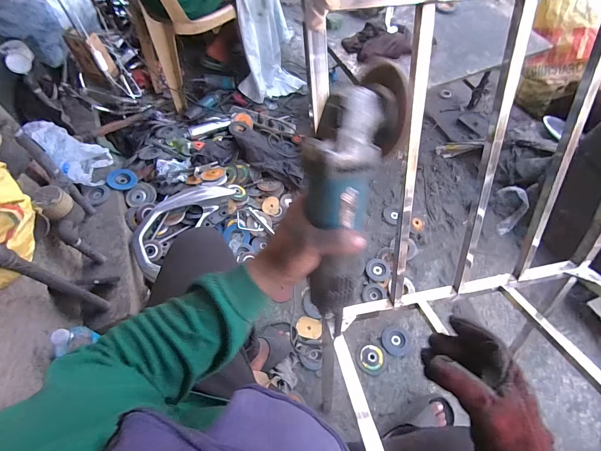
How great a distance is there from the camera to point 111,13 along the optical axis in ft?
6.240

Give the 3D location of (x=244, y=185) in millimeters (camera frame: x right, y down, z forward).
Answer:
(-228, -163, 1249)

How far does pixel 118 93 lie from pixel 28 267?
120.6 centimetres

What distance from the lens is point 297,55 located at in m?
1.830

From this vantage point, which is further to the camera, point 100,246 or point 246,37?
point 246,37

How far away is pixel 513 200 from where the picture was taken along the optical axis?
1261 mm

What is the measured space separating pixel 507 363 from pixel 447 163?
1192 mm

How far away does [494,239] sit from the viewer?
1241 millimetres

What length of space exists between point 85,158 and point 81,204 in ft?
0.679

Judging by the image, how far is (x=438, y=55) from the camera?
116.7 centimetres

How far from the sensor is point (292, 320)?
105.8cm

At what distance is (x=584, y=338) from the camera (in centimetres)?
107.5

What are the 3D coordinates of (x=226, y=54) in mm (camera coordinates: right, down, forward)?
(-401, -926, 1677)

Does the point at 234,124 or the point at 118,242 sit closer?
the point at 118,242

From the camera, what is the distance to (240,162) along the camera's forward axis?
4.201ft

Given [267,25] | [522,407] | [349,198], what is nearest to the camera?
[349,198]

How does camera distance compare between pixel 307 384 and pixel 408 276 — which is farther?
pixel 408 276

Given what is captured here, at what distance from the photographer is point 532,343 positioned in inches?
41.37

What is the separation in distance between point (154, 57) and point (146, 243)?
941 mm

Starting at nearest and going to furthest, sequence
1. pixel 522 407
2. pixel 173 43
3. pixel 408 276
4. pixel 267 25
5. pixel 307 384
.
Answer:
pixel 522 407
pixel 307 384
pixel 408 276
pixel 173 43
pixel 267 25

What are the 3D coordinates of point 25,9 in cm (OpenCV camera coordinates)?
(-111.4, -87.5, 125.1)

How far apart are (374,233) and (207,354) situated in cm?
100.0

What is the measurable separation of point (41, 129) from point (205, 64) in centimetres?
86.7
